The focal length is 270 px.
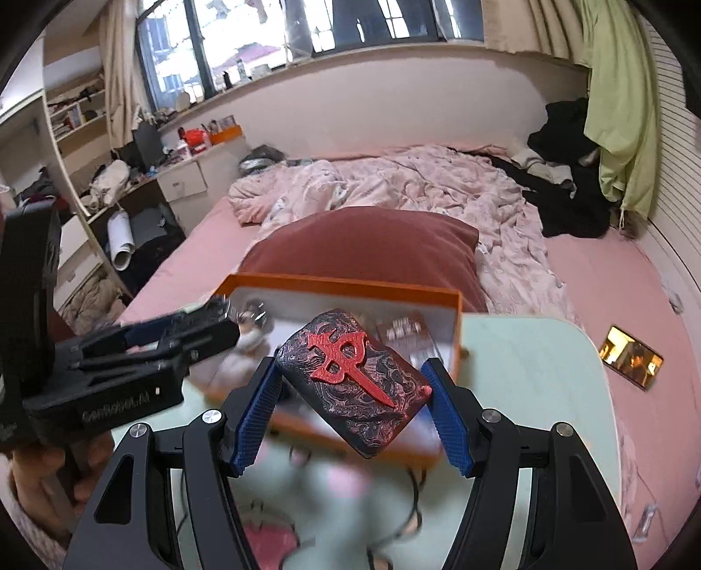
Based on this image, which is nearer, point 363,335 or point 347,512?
point 363,335

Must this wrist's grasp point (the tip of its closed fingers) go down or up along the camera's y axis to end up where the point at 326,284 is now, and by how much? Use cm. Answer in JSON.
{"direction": "up", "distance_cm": 4.6}

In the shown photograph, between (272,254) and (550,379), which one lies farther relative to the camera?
(272,254)

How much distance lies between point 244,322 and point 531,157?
1.158m

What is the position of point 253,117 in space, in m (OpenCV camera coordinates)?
(-0.506, -0.949, 1.156)

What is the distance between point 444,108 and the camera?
928mm

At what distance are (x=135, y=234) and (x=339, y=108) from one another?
54.64 inches

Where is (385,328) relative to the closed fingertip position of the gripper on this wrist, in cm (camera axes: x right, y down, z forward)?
(2.8, -1.1, 8.6)

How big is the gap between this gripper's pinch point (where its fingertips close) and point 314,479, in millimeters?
115

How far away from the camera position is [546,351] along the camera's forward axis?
0.204 metres

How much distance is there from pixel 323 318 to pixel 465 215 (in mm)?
618

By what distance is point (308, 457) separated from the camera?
0.609 feet

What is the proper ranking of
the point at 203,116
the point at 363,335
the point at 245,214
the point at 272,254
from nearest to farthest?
the point at 363,335
the point at 272,254
the point at 245,214
the point at 203,116

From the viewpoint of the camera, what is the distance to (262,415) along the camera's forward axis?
8.7 cm

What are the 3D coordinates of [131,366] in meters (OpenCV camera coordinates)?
(-0.100, 0.032, 0.092)

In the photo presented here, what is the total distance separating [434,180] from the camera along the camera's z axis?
0.810 meters

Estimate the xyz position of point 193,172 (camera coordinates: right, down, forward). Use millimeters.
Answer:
(-754, -596, 1062)

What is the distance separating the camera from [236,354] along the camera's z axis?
0.788 ft

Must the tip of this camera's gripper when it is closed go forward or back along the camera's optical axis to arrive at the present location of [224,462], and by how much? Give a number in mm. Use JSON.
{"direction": "back", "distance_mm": 70}

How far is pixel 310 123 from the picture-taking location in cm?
114.0

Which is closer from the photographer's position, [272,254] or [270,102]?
[272,254]

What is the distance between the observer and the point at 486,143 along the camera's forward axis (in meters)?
0.972

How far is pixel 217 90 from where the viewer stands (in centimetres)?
108.1

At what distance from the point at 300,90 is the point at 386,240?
1.189 metres

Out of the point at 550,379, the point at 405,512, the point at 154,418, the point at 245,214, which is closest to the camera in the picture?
the point at 405,512

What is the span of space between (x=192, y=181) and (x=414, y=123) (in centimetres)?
108.8

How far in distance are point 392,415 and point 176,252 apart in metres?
1.127
